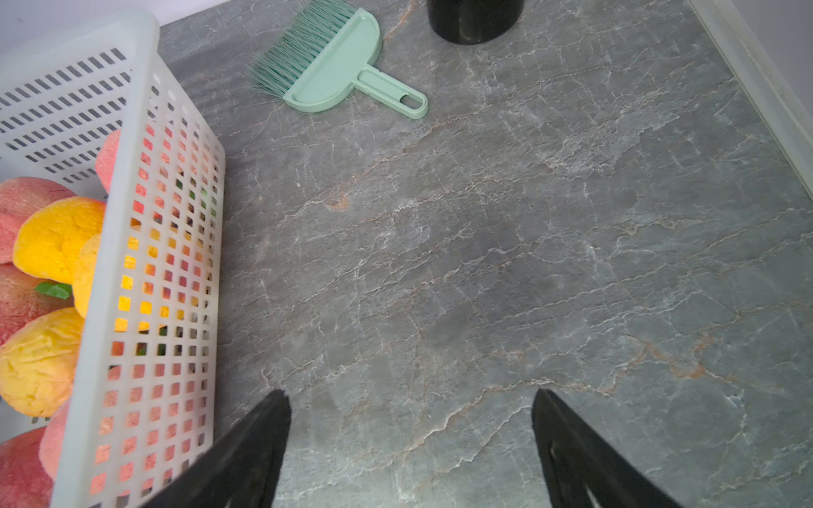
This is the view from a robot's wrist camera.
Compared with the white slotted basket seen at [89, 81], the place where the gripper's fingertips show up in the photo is lower.
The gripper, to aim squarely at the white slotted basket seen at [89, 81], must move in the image up.
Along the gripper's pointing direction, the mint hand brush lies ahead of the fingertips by 0.268 metres.
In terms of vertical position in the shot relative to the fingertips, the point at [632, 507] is further down.
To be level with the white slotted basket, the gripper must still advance 0.196 metres.
